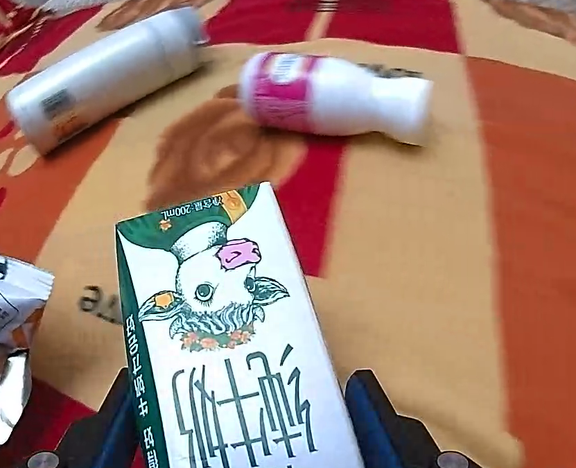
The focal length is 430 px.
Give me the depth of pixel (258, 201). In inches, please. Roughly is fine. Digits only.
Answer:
5
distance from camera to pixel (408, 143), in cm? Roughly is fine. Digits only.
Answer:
24
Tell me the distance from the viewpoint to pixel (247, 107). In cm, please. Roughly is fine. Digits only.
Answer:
26
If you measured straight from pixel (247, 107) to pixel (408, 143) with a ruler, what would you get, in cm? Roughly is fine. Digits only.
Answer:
10
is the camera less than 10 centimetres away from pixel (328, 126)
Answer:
No.
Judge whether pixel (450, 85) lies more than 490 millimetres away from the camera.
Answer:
No.
